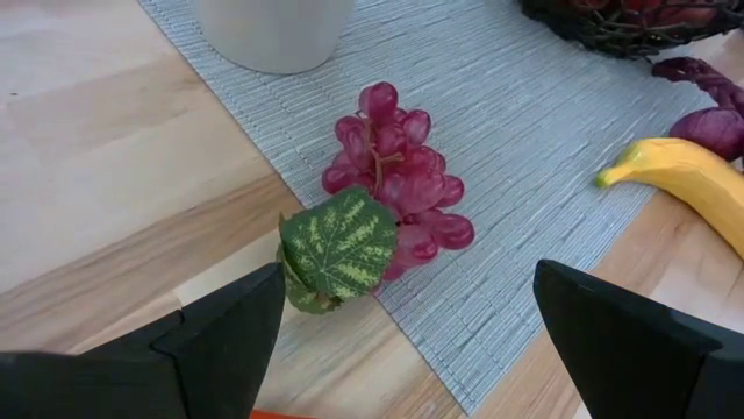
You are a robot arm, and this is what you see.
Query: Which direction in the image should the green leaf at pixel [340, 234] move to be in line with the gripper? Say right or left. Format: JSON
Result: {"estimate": "right"}
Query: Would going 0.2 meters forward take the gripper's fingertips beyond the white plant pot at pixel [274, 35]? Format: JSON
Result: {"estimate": true}
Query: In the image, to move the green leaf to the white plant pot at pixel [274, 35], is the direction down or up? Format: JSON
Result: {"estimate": "up"}
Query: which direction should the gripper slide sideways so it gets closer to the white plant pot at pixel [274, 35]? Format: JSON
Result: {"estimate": "left"}
